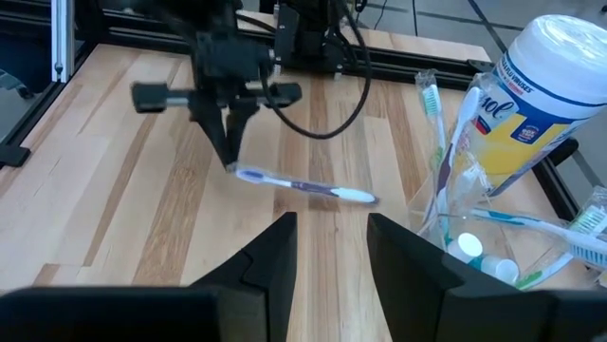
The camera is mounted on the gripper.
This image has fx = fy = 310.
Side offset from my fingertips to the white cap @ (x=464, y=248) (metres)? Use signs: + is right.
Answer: +0.13
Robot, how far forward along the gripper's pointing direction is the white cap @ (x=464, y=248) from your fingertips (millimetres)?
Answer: 135
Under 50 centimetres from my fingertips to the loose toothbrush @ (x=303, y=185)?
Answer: yes
